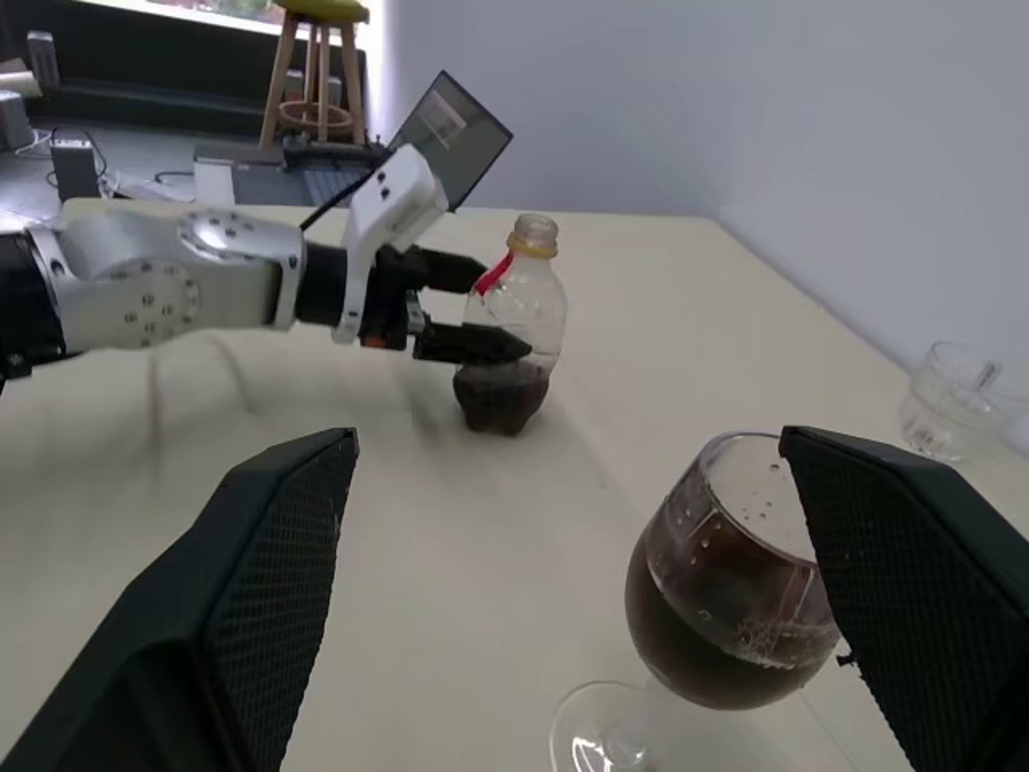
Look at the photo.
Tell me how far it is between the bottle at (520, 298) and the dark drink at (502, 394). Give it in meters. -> They're about 0.066m apart.
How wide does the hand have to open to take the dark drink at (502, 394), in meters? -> Approximately 0.058m.
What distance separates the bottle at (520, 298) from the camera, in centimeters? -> Somewhere near 39.3cm.
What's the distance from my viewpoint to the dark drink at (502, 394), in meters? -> Roughly 0.419m from the viewpoint.
